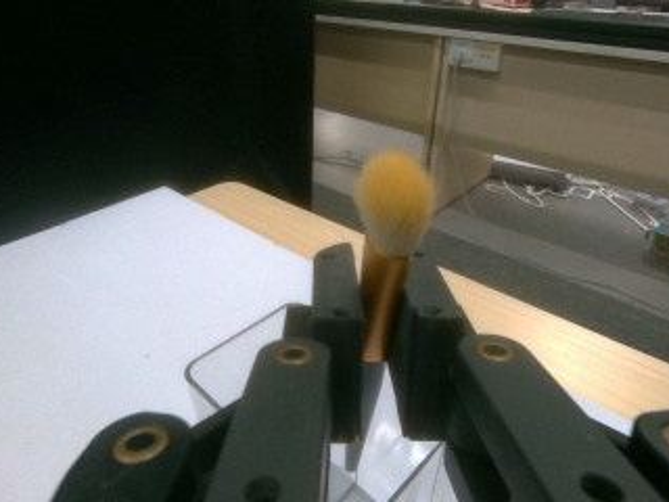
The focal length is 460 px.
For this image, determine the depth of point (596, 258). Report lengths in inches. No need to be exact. Approx. 69 in.
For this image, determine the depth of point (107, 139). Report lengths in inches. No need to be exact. Approx. 37 in.
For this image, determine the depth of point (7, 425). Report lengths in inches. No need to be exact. Approx. 11 in.
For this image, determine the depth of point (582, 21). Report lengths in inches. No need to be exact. Approx. 36 in.
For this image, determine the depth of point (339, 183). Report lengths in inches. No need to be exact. Approx. 91 in.
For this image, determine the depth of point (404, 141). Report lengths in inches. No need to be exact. Approx. 95 in.
